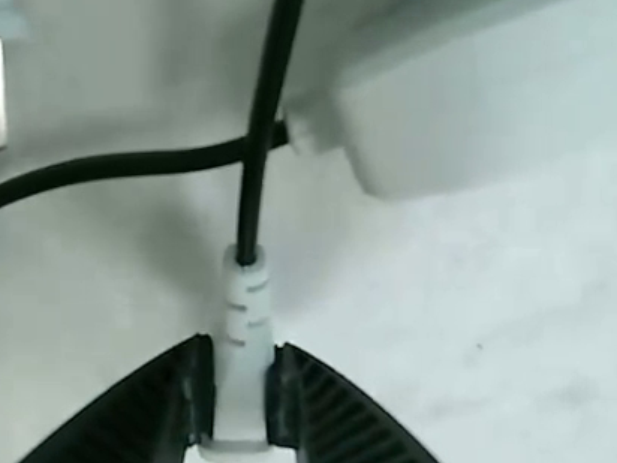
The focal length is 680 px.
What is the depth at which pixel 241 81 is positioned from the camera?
0.111m

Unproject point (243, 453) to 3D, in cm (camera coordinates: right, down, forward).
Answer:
(-1.2, 4.0, 11.9)

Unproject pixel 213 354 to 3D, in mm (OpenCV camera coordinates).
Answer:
(-17, 22, 119)

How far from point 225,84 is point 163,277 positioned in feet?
0.127

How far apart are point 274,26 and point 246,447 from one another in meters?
0.071

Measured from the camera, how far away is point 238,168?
0.117m

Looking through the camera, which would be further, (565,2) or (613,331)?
(613,331)

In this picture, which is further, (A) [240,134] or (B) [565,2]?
(A) [240,134]

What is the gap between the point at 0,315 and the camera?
13.0 cm

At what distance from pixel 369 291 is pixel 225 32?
0.053 metres

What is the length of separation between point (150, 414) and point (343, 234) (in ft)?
0.151

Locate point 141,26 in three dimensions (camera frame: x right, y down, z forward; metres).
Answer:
(-0.026, -0.032, 0.107)

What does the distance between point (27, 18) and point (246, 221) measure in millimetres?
47

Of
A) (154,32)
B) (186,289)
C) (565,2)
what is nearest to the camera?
(565,2)

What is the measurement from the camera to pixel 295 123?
9.6 centimetres

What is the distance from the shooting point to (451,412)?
141 mm

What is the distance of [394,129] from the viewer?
85mm

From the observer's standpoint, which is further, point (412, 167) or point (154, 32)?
point (154, 32)

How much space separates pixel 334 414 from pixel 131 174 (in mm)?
52

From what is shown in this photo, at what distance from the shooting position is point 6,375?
136 mm

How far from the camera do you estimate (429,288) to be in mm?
128

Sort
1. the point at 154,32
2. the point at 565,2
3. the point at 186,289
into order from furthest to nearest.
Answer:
the point at 186,289 → the point at 154,32 → the point at 565,2

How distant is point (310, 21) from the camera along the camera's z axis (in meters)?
0.107
